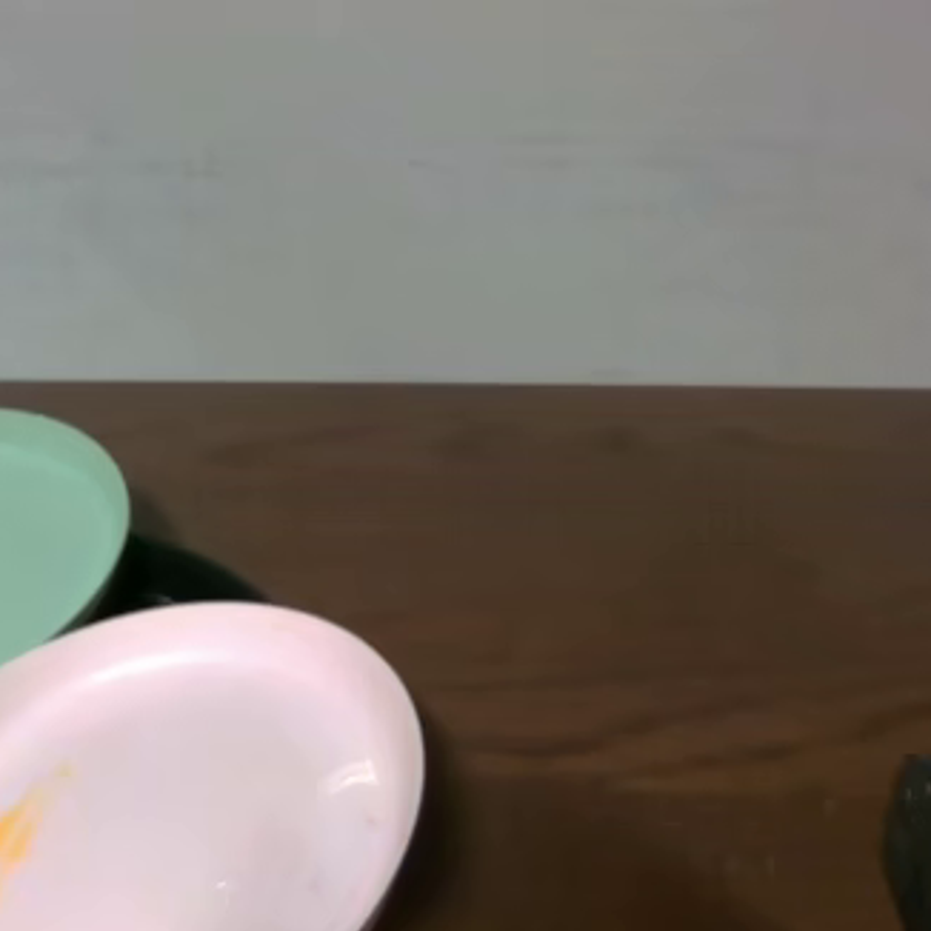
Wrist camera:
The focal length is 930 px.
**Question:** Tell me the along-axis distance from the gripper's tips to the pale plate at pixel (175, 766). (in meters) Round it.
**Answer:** 0.17m.

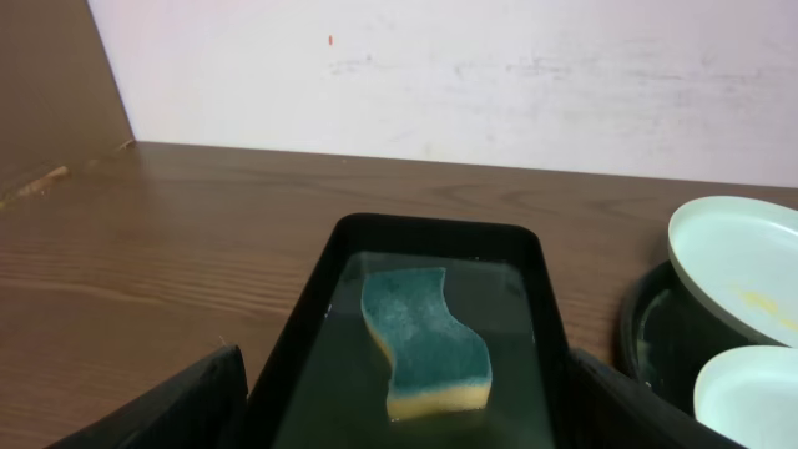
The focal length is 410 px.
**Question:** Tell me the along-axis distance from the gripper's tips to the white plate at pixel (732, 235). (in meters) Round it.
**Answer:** 0.28m.

